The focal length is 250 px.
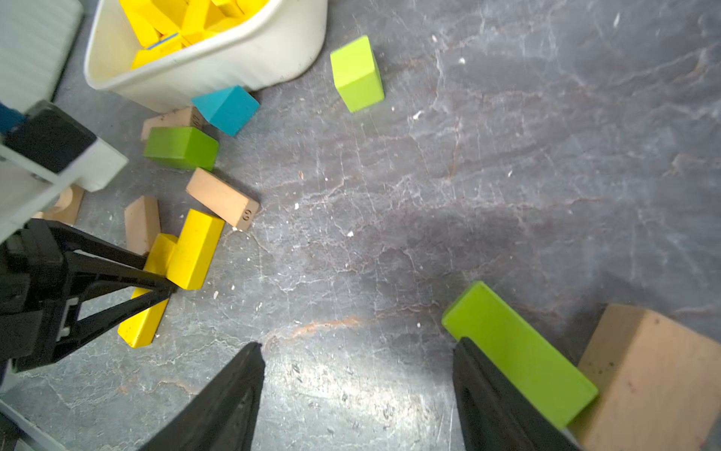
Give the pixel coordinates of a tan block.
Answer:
(655, 375)

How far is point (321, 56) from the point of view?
0.754 feet

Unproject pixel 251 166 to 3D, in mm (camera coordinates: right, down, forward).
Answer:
(-95, -45, 233)

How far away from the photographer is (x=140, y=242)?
0.243 m

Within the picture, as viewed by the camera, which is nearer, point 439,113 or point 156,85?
point 439,113

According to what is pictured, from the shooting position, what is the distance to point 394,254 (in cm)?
17.2

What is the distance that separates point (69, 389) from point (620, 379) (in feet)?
1.445

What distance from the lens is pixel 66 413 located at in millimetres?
252

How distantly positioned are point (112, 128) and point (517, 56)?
458mm

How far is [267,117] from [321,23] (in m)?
0.088

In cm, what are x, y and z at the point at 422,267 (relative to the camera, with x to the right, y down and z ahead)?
(4.4, 3.0, 16.4)

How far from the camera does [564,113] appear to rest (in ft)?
0.504

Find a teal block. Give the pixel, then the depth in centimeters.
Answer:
[227,108], 22.5 centimeters

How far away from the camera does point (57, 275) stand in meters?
0.159

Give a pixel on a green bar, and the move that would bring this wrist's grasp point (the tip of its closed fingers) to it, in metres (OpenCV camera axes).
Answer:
(519, 359), offset (0.074, 0.009, 0.019)

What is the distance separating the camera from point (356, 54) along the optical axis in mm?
178

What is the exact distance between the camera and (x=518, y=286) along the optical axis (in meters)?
0.144

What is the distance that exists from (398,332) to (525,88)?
169mm

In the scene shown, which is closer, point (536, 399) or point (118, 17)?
point (536, 399)

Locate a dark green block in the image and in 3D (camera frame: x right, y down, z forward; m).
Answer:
(181, 147), at (-0.155, -0.059, 0.226)

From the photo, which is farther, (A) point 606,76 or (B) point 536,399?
(A) point 606,76
